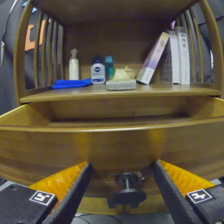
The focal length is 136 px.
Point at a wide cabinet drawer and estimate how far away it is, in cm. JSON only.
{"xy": [118, 145], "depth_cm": 13.1}
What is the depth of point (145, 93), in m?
0.28
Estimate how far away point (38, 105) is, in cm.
34.7
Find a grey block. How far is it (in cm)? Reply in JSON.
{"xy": [121, 86], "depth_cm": 30.6}
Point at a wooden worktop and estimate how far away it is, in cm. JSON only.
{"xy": [177, 90], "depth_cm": 30.5}
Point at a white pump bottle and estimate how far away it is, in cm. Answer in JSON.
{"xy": [74, 65], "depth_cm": 54.6}
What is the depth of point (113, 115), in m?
0.44
